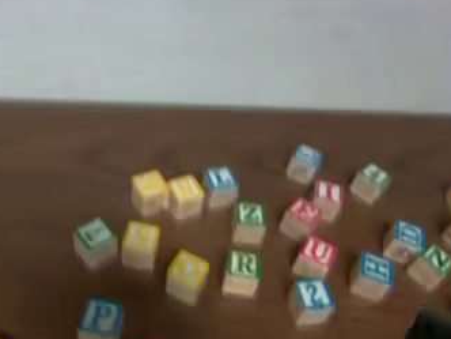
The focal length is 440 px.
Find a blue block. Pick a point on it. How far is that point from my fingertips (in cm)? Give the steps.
Where the fingertips would meet: pixel (186, 338), depth ≈ 9.5 cm
Blue block: pixel (103, 311), depth ≈ 35.3 cm
Forward = object depth − fingertip depth = 35.3 − 9.5 = 25.8 cm
Right of the fingertips ≈ -6.8 cm
Down from the fingertips ≈ 7.0 cm
Distance = √(forward² + right² + down²) = √(25.8² + (-6.8)² + 7.0²) = 27.6 cm
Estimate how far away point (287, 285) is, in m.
0.427
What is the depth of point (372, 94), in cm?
62.4
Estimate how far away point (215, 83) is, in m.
0.583
